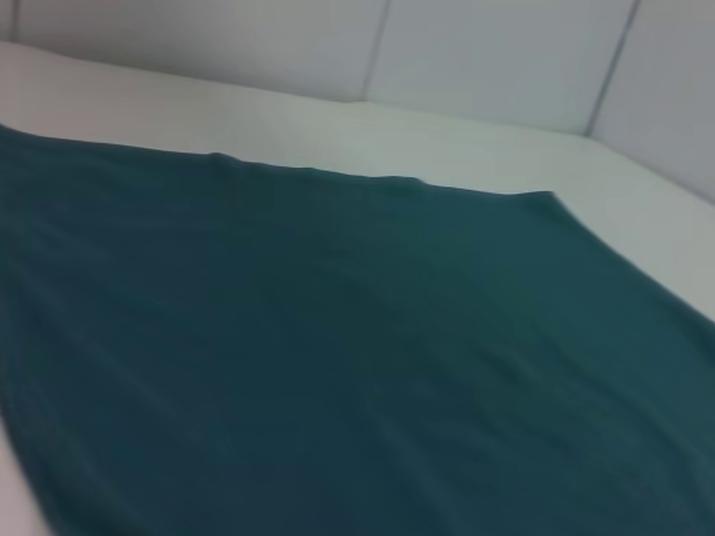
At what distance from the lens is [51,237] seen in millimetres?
493

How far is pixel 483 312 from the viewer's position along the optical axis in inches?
22.04

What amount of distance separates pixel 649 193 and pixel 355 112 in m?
0.373

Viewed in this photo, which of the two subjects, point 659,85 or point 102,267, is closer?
point 102,267

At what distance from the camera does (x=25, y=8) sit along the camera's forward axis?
841mm

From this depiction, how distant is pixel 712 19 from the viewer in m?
1.059

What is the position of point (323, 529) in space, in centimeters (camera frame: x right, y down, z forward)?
(-1.3, 10.3, 33.0)

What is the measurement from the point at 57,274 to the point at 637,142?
90.5 cm

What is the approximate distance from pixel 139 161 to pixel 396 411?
0.321 meters

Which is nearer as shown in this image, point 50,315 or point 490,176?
point 50,315

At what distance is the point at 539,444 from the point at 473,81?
749 millimetres

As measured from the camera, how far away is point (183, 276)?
0.491 metres

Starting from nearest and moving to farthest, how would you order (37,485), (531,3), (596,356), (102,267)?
(37,485) < (102,267) < (596,356) < (531,3)

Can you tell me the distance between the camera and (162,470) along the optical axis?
0.338 m

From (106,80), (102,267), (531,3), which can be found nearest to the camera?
(102,267)

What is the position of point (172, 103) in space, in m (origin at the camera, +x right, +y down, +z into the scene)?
(-0.175, -0.156, 0.803)

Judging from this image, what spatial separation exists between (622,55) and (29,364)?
1006 mm

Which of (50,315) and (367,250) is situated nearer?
(50,315)

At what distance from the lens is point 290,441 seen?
0.376 meters

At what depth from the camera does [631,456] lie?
442 mm

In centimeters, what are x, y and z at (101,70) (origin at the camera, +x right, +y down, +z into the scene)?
(-25.1, -19.3, 83.2)

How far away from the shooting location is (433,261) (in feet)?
2.031

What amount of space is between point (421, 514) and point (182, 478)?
100mm
